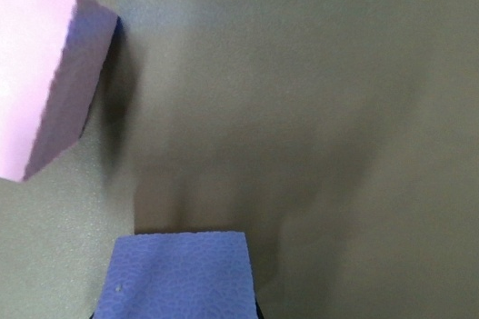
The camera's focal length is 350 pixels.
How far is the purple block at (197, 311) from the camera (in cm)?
11.6
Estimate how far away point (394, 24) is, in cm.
15.5
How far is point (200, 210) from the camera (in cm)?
17.8
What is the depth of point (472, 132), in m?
0.173
